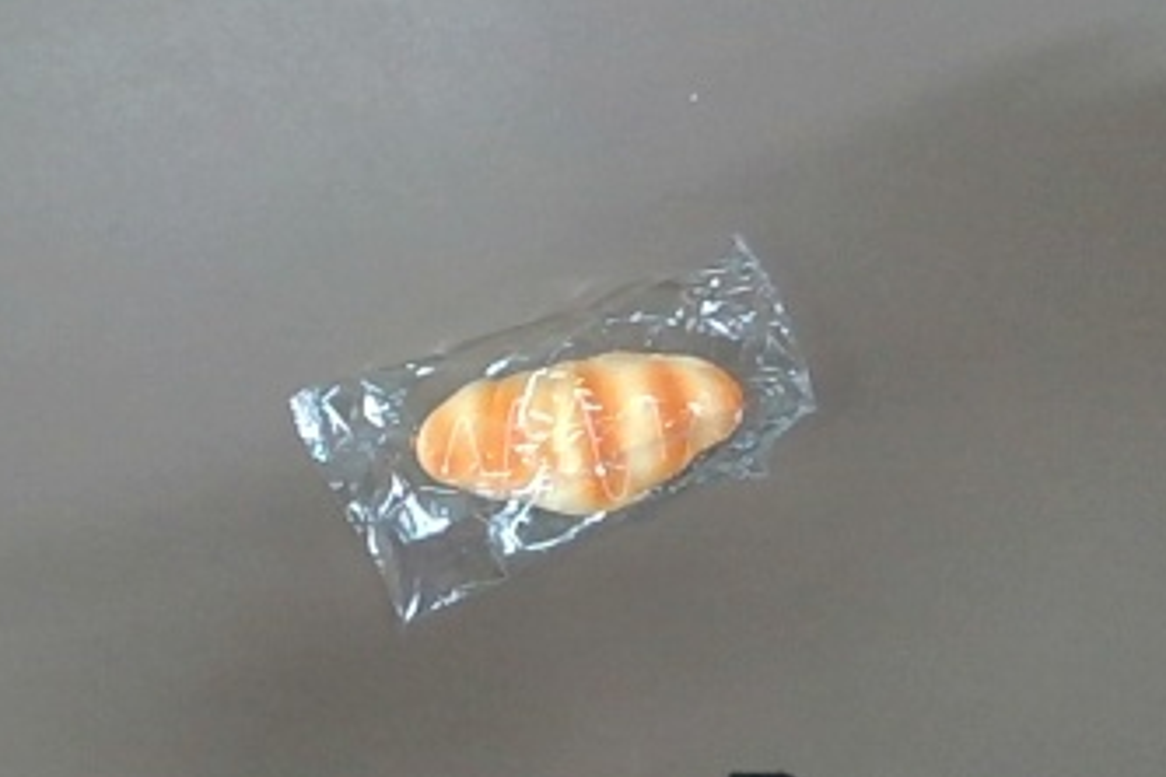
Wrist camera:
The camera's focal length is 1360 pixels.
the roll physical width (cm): 6
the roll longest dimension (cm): 13
